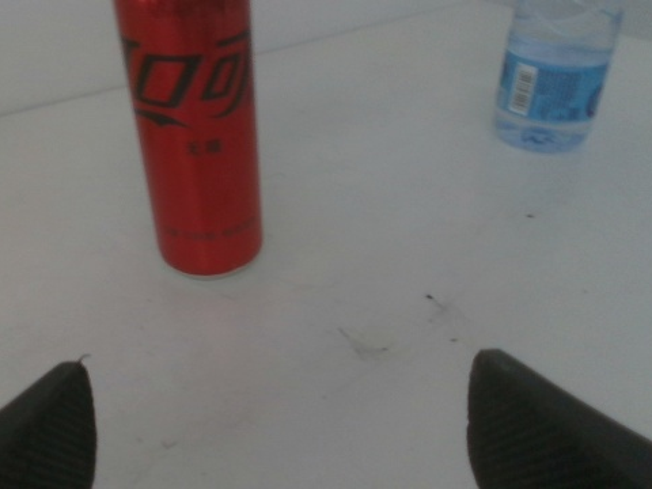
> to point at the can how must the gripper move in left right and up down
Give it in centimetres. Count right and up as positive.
[-3.3, 0.9]
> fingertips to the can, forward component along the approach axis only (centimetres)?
17.0
